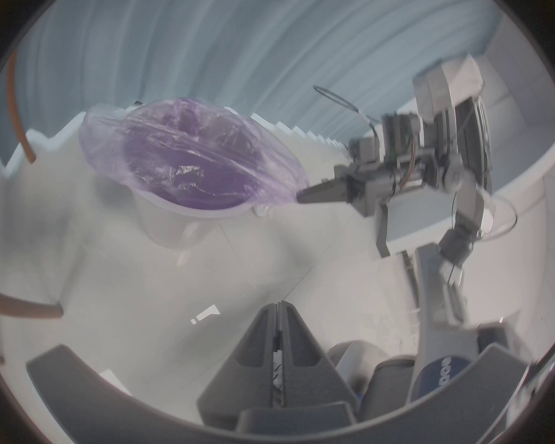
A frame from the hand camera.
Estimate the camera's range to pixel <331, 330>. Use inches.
Somewhere near 21.1 in.

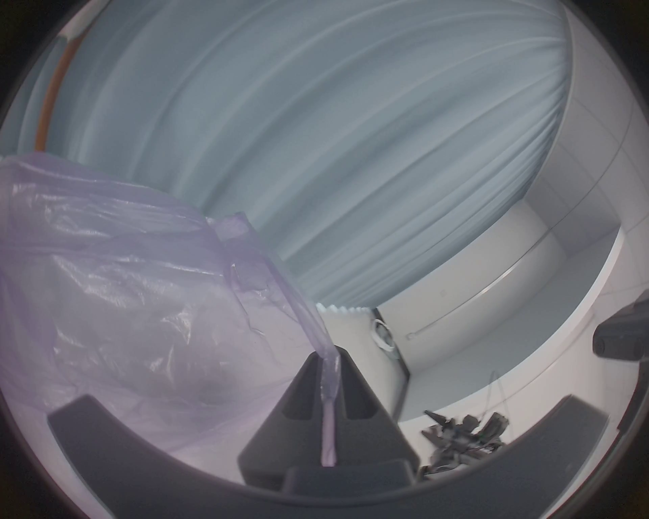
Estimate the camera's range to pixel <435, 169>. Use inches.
Somewhere near 22.5 in.

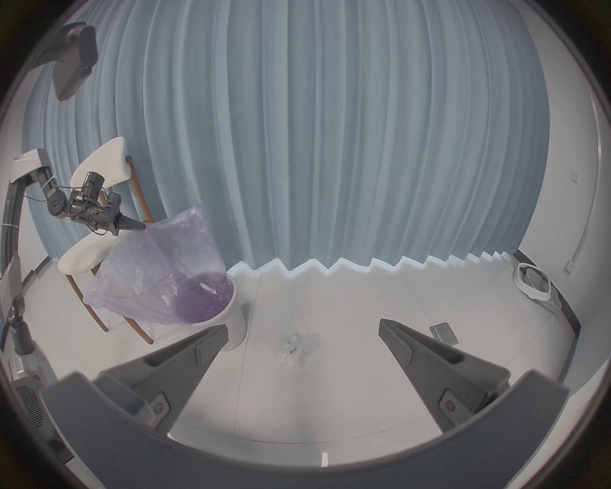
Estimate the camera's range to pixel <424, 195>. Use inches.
Somewhere near 26.2 in.

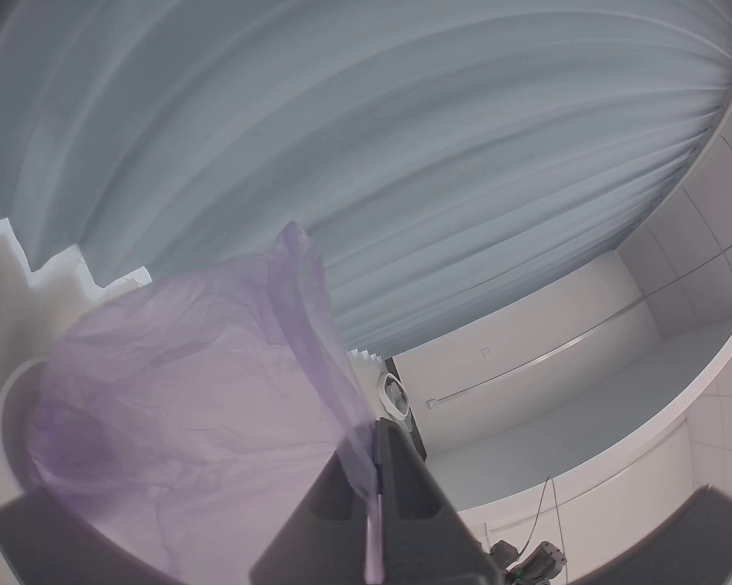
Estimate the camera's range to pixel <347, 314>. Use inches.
Somewhere near 42.4 in.

